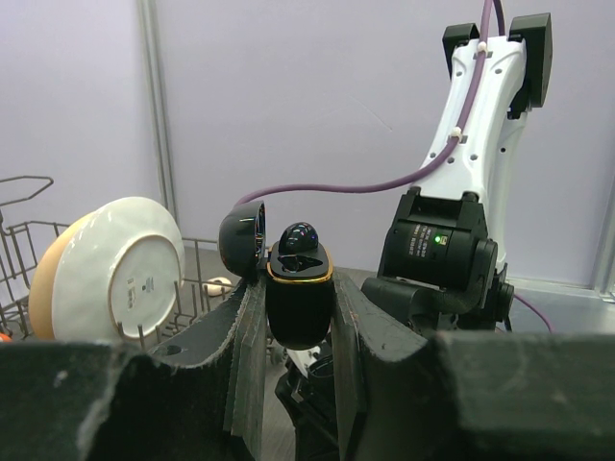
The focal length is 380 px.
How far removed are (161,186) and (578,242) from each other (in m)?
0.973

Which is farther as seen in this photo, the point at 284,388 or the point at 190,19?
the point at 190,19

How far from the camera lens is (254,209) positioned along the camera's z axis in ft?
0.434

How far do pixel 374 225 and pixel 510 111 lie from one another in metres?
0.468

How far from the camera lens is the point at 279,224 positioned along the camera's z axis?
93.2cm

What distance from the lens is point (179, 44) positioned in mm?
891

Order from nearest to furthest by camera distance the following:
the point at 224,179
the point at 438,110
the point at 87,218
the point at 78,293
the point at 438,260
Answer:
1. the point at 438,260
2. the point at 78,293
3. the point at 87,218
4. the point at 438,110
5. the point at 224,179

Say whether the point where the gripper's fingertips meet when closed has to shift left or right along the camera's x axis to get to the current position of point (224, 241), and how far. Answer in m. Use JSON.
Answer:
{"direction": "left", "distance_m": 0.025}

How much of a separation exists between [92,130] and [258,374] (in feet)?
2.847

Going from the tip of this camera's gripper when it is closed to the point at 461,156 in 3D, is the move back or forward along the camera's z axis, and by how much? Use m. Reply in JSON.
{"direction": "forward", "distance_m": 0.165}

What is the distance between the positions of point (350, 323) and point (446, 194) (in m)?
0.243

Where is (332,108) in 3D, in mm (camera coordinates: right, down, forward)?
(51, -268, 811)

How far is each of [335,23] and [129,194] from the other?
61.3 cm

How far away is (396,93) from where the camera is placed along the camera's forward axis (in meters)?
0.759

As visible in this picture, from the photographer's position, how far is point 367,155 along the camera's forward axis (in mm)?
813

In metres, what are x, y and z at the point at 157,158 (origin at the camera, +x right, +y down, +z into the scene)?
(-0.396, -0.193, 0.984)

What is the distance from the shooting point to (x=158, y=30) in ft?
2.944

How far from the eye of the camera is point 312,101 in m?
0.821

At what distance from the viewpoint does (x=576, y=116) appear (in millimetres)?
676

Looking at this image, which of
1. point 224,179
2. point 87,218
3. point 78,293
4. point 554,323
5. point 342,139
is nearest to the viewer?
point 78,293

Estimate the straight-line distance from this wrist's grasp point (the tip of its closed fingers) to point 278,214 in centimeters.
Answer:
78.2

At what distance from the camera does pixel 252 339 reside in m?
0.092

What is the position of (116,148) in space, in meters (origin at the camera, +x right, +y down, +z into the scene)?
(-0.443, -0.195, 0.866)

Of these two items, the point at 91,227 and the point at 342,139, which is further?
the point at 342,139

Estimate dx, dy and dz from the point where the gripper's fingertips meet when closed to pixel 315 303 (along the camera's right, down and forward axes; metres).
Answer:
(0.006, 0.006, -0.020)

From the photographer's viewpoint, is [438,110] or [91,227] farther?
[438,110]

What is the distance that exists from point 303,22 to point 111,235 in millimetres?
610
